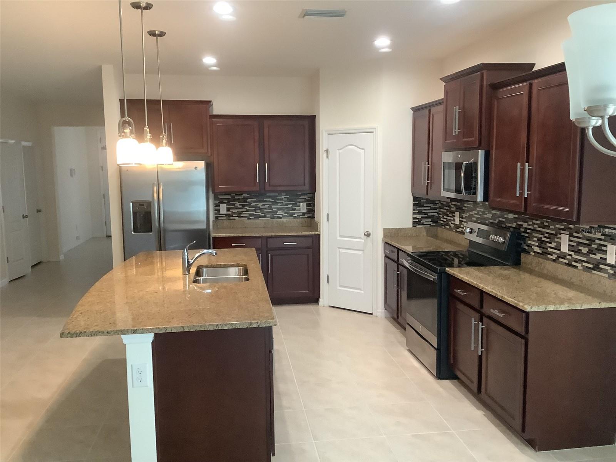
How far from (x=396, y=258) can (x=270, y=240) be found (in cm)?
148

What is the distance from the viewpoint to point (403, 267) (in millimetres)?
4473

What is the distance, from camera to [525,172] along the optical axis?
3029 mm

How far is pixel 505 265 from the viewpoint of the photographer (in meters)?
3.57

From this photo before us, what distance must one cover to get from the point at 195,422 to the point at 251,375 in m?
0.35

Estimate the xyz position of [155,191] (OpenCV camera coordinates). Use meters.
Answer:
(-1.59, -0.41, 5.07)

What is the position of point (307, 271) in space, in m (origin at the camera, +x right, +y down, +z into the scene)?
(0.00, 0.46, 5.53)

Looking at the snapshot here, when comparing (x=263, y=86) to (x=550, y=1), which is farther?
(x=263, y=86)

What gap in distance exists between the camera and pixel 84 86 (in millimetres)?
6156

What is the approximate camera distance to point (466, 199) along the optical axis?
3.64 m

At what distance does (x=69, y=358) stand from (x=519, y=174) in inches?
150

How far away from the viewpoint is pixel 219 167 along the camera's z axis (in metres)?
5.52

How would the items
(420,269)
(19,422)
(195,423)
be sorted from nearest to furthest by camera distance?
(195,423) → (19,422) → (420,269)

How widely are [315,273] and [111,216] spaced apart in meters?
2.31

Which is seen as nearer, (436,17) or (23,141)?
(436,17)

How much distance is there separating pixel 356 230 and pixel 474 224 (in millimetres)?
1453

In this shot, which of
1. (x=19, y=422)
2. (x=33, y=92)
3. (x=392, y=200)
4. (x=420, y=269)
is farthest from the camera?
(x=33, y=92)

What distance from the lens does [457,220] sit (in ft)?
15.5

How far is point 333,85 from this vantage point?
517 cm

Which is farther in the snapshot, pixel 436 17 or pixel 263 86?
pixel 263 86

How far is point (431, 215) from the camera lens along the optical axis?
17.0 ft

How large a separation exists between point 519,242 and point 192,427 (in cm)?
262

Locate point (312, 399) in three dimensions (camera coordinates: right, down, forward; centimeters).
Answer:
(3, 116, 336)
